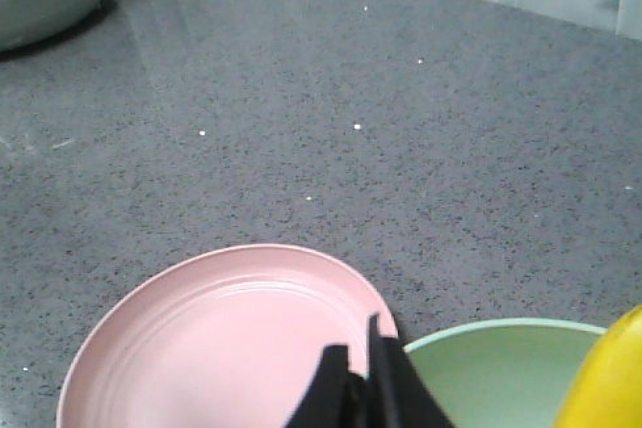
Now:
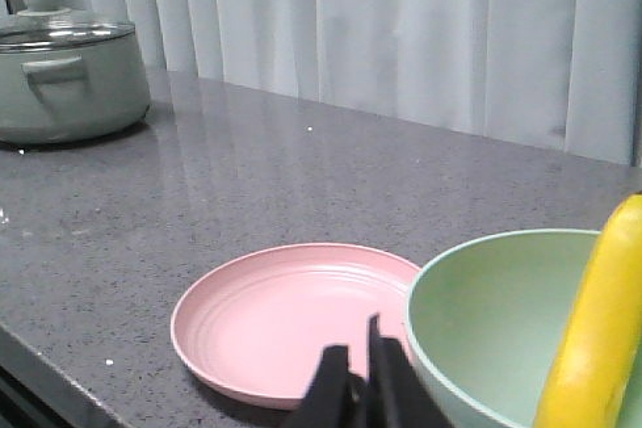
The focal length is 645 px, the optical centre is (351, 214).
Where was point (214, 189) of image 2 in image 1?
[168, 123]
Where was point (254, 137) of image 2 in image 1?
[227, 24]
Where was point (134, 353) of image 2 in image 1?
[34, 419]
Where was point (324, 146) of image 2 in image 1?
[309, 37]
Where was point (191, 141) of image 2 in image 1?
[154, 35]
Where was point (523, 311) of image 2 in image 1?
[484, 421]
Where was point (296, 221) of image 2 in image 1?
[254, 178]
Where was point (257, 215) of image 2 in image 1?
[211, 169]
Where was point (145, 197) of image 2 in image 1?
[87, 139]
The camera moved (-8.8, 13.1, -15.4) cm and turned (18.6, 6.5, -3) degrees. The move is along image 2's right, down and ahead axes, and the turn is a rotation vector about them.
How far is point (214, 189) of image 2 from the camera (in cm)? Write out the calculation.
In image 1: (168, 123)
Lens distortion: small
Corrected for the turn = (168, 123) rotated by (-18.6, -6.5, 3) degrees = (84, 323)
Shift in y = 323 - 189 = 134 px
Pixels from centre = 323 - 214 = 109 px
Depth = (focal length * move down - pixels from centre * move ahead) / shift = (645 * 13.1 - 109 * (-15.4)) / 134 = (8449.5 - (-1678.6)) / 134 = 10128.1 / 134 = 75.6 cm
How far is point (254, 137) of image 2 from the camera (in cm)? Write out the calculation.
In image 1: (227, 24)
Lens distortion: small
Corrected for the turn = (227, 24) rotated by (-18.6, -6.5, 3) degrees = (160, 229)
Shift in x = 160 - 254 = -94 px
Pixels from centre = 160 - 351 = -191 px
Depth = (focal length * move right - pixels from centre * move ahead) / shift = (645 * (-8.8) - (-191) * (-15.4)) / (-94) = (-5676 - 2941.4) / (-94) = -8617.4 / (-94) = 91.7 cm
